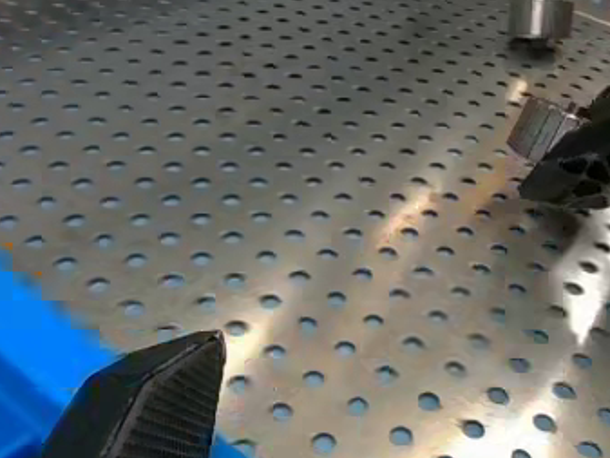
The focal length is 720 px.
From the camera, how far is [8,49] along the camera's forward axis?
13.00 inches

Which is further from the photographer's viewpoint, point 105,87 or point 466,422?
point 105,87

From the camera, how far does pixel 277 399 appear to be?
20.3cm

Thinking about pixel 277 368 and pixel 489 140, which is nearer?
pixel 277 368

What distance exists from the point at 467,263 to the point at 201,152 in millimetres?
115

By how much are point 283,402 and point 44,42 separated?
222 mm

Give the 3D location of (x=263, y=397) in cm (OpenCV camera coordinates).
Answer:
(-1.1, 4.8, 20.3)

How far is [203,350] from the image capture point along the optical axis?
0.097m

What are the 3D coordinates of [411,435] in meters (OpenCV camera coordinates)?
(0.030, 0.058, 0.197)

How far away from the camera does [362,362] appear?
21.5 cm

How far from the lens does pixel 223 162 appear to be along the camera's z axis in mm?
288

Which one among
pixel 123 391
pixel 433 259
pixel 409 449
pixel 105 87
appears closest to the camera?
pixel 123 391

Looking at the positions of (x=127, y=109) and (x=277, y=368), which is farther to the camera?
(x=127, y=109)

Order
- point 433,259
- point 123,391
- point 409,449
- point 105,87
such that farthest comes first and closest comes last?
point 105,87 > point 433,259 > point 409,449 > point 123,391

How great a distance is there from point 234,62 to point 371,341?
17.4cm

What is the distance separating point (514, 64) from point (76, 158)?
0.228 meters

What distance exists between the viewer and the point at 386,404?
204 millimetres

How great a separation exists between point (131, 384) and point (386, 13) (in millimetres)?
357

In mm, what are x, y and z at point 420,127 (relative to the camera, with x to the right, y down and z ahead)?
(52, -45, 318)

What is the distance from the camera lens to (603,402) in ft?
0.682

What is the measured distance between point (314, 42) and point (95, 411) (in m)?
0.311

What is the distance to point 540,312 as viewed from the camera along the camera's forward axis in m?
0.235

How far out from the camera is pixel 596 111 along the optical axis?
0.239m
